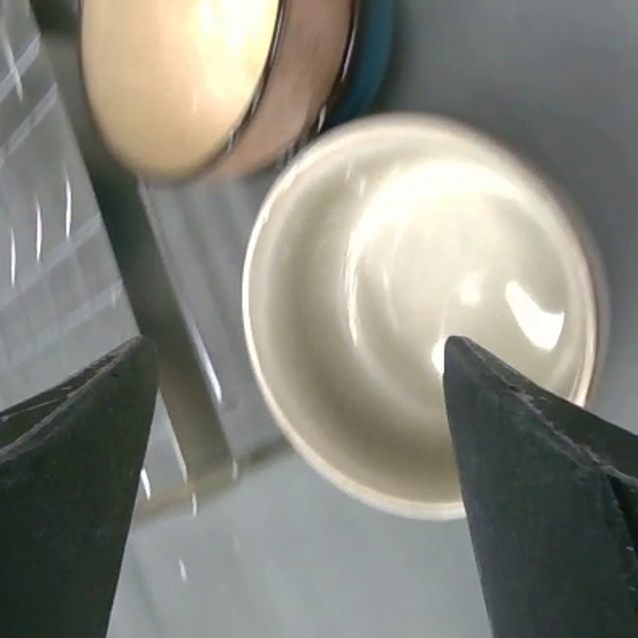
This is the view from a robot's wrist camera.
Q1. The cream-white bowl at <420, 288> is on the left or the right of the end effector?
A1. right

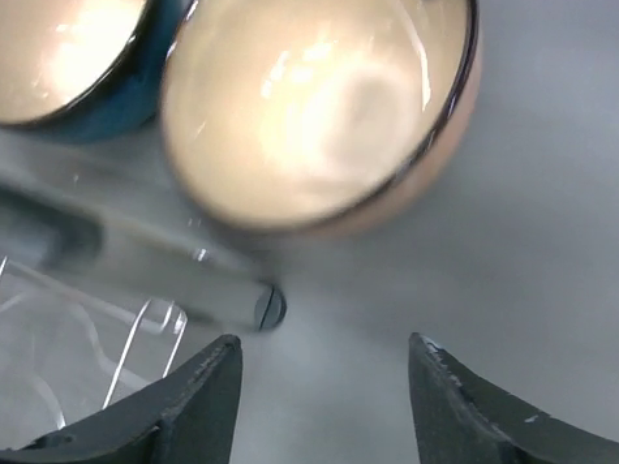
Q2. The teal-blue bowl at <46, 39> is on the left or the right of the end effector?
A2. left

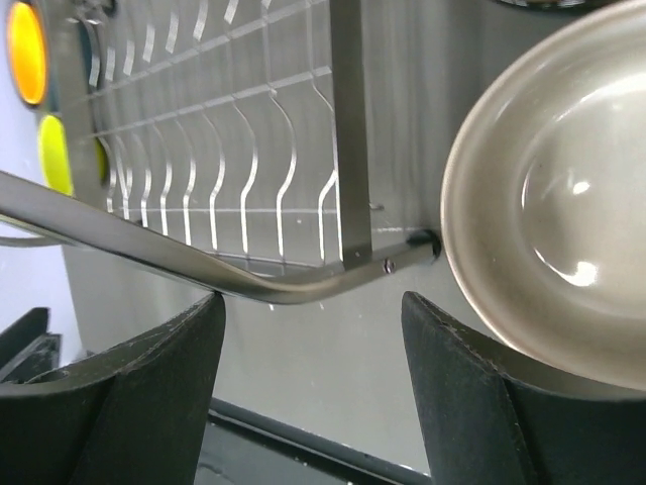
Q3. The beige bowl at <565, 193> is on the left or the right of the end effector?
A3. right

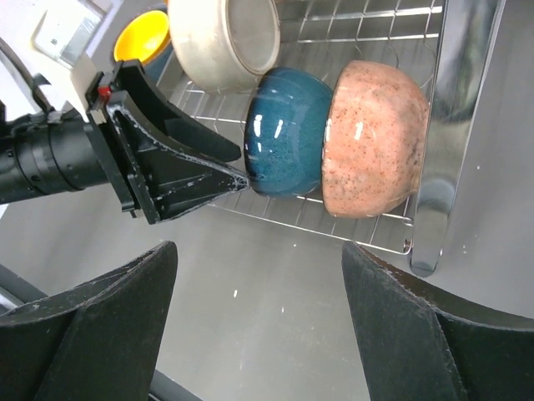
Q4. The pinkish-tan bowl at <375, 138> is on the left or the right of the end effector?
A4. right

